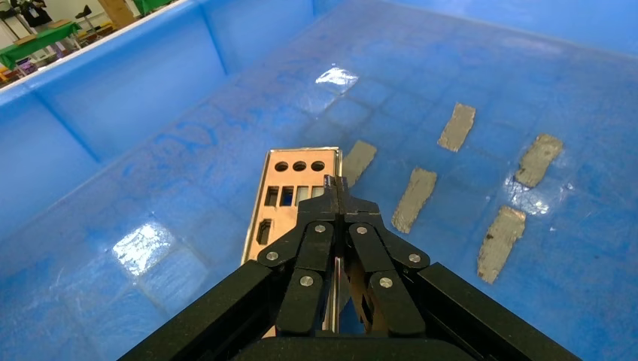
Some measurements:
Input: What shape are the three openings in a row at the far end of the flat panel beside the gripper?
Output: Round holes
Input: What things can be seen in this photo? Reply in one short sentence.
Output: A black gripper, a panel with cut-out holes and several flat grey strips are seen in a blue plastic pool or basin.
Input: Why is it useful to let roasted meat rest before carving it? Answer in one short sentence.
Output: Resting helps the meat keep its juices when it is cut.
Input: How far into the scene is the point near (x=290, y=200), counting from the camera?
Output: 19.5 cm
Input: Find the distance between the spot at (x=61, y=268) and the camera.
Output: 20.5 cm
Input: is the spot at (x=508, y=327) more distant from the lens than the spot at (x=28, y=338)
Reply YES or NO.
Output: NO
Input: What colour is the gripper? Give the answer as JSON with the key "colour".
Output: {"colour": "black"}
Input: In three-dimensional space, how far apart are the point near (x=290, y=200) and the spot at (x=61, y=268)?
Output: 15.3 cm
